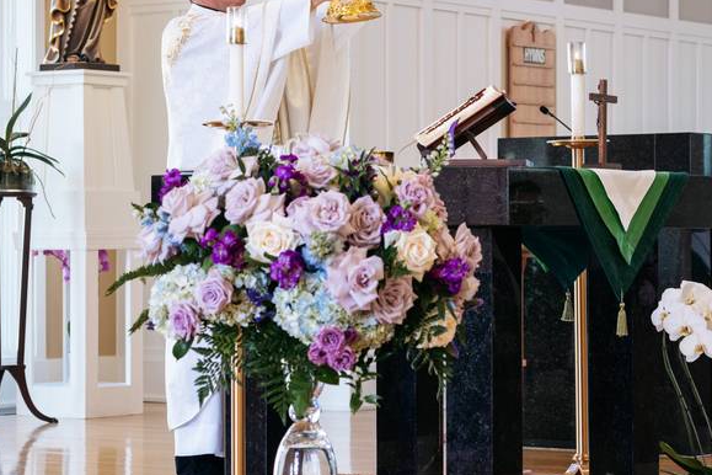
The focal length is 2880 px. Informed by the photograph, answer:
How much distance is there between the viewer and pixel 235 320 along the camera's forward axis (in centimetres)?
543

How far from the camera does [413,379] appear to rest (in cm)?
976

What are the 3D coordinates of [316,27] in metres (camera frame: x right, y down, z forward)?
(-0.12, -0.65, 8.95)

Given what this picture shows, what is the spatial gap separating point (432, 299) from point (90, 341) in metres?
9.48

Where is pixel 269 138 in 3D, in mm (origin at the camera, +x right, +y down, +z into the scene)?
(-276, -318, 9223)

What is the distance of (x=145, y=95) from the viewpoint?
55.5 ft

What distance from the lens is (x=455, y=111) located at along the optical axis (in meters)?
9.20

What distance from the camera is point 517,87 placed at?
17520mm

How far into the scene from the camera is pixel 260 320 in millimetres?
5426

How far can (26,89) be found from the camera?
54.0ft

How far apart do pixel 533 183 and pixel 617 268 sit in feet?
1.78

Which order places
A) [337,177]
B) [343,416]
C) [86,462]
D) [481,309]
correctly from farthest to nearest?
1. [343,416]
2. [86,462]
3. [481,309]
4. [337,177]

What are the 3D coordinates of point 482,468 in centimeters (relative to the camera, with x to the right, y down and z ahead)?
(36, 66, 824)

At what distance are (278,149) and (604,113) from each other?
442cm

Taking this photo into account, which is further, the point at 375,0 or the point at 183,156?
the point at 375,0

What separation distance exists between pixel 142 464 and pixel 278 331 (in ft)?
20.3

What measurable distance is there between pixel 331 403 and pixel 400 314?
1028 cm

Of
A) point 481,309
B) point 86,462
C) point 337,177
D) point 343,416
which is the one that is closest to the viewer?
point 337,177

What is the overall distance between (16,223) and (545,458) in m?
4.51

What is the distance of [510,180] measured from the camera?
8.21 metres

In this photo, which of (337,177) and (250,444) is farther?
(250,444)

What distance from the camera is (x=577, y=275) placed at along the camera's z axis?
923 centimetres
